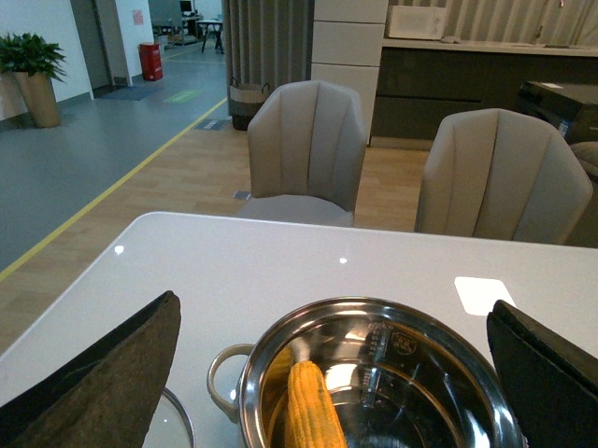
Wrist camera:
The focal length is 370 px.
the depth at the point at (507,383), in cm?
That's 9 cm.
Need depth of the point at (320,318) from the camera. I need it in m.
0.41 m, roughly.
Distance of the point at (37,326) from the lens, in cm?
Depth: 57 cm.
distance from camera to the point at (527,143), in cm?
Estimated at 111 cm.
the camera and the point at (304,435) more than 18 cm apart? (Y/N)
Y
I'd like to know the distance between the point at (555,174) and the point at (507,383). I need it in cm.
roughly 123 cm
